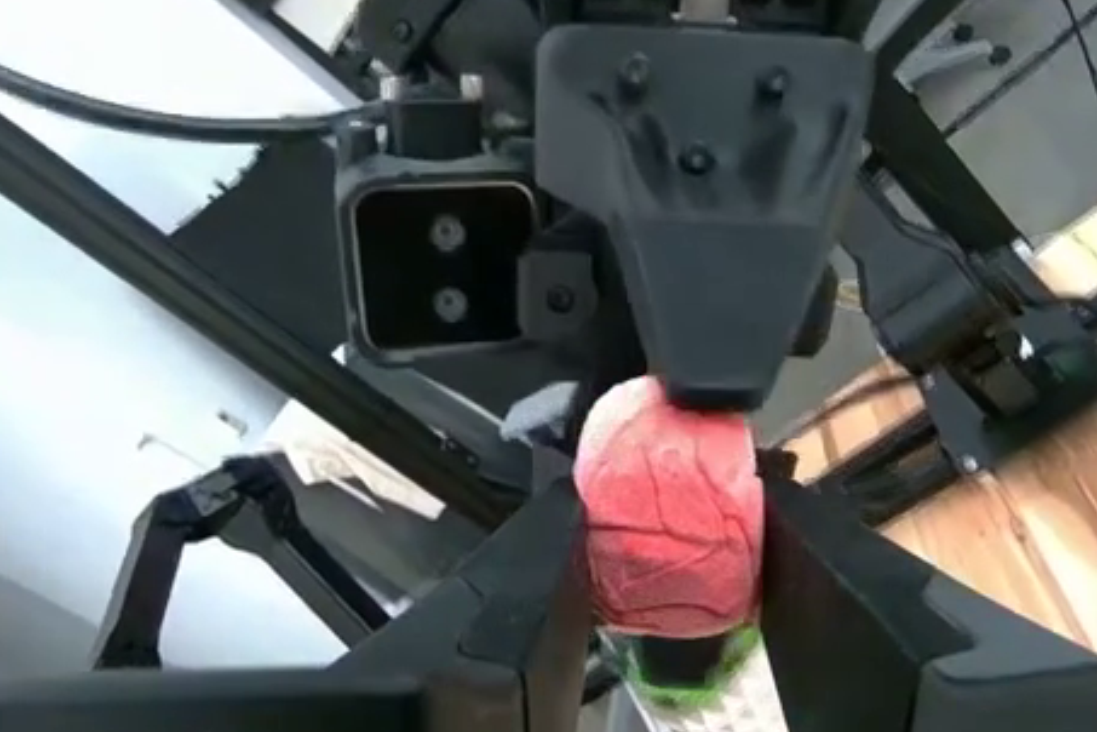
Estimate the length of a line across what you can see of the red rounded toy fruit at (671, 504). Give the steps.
Physical size ≈ 3.5 cm
Edges: (652, 380), (693, 636)
Size in the image = √((693 − 652)² + (636 − 380)²) = 259 px
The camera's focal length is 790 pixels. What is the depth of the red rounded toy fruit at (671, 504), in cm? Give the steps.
Distance from the camera = focal length × physical size / size in the image = 790 × 3.5 / 259 = 10.7 cm
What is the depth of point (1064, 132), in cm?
222.8
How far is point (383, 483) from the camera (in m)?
1.867
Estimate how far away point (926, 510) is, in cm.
60.2
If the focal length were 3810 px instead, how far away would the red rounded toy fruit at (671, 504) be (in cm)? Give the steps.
Distance from the camera = focal length × physical size / size in the image = 3810 × 3.5 / 259 = 51.5 cm
